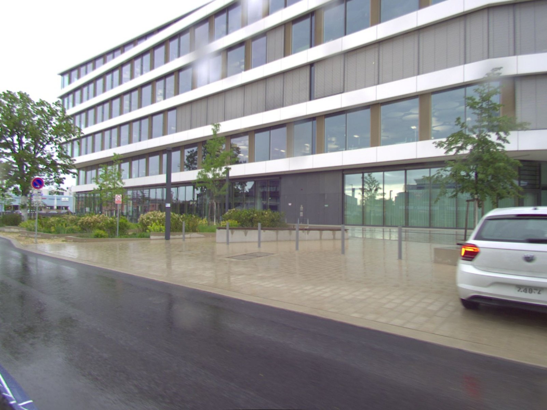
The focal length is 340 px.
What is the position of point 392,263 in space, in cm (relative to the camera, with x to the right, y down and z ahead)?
(314, 149, 906)

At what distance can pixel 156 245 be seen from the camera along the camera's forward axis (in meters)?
17.3

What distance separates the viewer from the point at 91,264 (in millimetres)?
9900

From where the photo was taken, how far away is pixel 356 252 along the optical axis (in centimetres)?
1135

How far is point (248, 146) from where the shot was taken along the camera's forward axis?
3292 cm

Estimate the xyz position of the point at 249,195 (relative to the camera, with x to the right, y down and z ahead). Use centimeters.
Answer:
(-412, -165, 5979)

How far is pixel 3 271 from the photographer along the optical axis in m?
8.92

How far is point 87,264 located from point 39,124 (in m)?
32.8

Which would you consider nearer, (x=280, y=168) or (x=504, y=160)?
(x=504, y=160)

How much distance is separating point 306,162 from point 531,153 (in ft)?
47.7

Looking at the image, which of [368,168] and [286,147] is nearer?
[368,168]

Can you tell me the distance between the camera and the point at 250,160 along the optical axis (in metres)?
32.8

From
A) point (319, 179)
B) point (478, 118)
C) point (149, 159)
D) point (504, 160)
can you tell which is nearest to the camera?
point (504, 160)

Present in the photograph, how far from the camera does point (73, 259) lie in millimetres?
11272

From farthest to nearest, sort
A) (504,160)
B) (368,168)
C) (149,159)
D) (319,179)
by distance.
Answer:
(149,159) → (319,179) → (368,168) → (504,160)

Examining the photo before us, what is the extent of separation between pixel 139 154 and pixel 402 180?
3402 cm

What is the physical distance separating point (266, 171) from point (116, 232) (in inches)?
589

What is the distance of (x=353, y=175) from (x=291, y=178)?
6179mm

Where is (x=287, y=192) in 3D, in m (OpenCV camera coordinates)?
(1.25, -1.09, 30.96)

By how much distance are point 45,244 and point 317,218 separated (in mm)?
19299

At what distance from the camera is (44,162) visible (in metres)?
40.7

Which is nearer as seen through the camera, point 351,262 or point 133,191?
point 351,262

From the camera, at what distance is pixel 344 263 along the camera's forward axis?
1058 cm
